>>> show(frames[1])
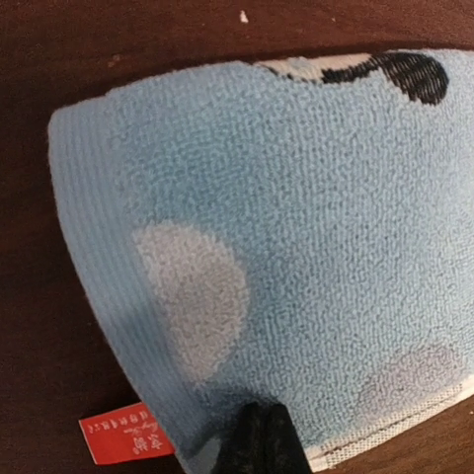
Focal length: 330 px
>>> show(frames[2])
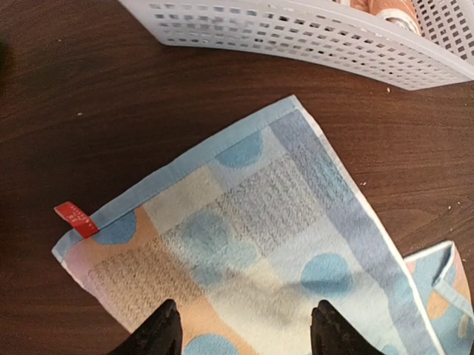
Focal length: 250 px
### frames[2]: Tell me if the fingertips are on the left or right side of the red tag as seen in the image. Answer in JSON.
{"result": "right"}

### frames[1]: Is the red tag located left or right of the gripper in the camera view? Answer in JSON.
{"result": "left"}

